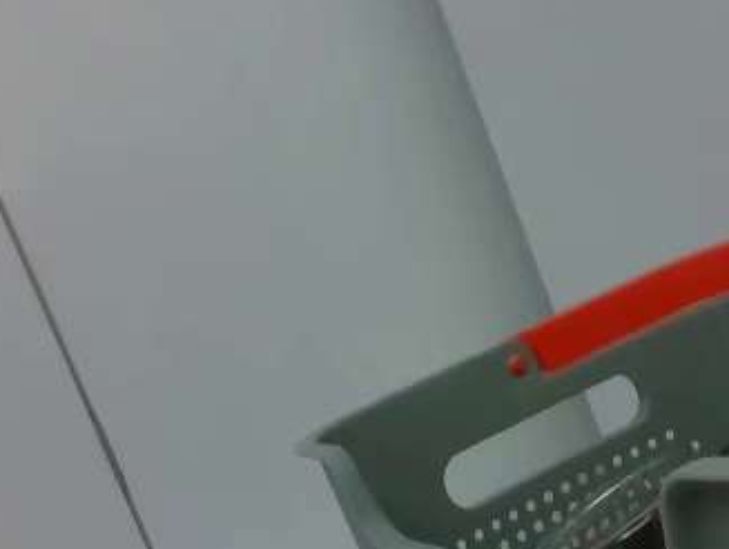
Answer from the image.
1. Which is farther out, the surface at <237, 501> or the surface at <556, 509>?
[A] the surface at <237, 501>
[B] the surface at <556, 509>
A
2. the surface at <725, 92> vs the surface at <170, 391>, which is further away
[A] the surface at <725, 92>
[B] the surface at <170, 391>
B
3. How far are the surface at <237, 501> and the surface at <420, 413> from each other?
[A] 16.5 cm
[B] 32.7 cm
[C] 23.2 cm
B
